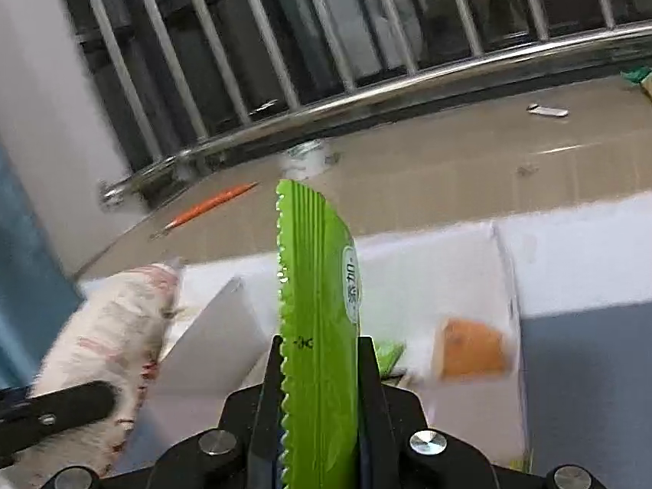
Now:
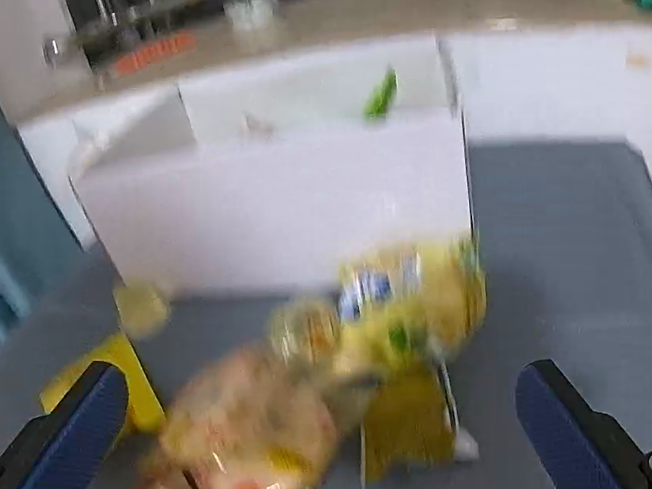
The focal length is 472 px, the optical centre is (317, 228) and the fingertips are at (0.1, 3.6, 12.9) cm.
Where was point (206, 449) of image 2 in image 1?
out of view
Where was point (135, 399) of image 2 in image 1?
out of view
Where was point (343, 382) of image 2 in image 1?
out of view
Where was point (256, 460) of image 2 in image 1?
out of view
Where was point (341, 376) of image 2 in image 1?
out of view
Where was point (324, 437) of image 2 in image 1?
out of view
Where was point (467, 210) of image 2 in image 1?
[521, 434]
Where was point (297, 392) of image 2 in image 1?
out of view
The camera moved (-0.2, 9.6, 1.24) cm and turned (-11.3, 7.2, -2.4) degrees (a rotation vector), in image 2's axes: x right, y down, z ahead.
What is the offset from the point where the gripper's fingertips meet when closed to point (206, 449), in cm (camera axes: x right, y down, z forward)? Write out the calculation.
Same point in image 1: out of view, so can't triangulate
Estimated depth ≈ 20.3 cm
Right of the camera ≈ -5.3 cm
Down from the camera ≈ 10.5 cm
Offset = (right, down, depth) − fingertips = (-5.3, 10.5, 20.3) − (0.1, 3.6, 12.9) = (-5.4, 6.9, 7.4) cm
Between the fingers? no
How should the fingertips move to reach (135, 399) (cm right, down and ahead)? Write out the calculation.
Same point in image 1: out of view, so can't triangulate
Estimated depth ≈ 26.3 cm
Right of the camera ≈ -11.2 cm
Down from the camera ≈ 10.6 cm
Offset = (right, down, depth) − fingertips = (-11.2, 10.6, 26.3) − (0.1, 3.6, 12.9) = (-11.3, 7.0, 13.4) cm
Between the fingers? no
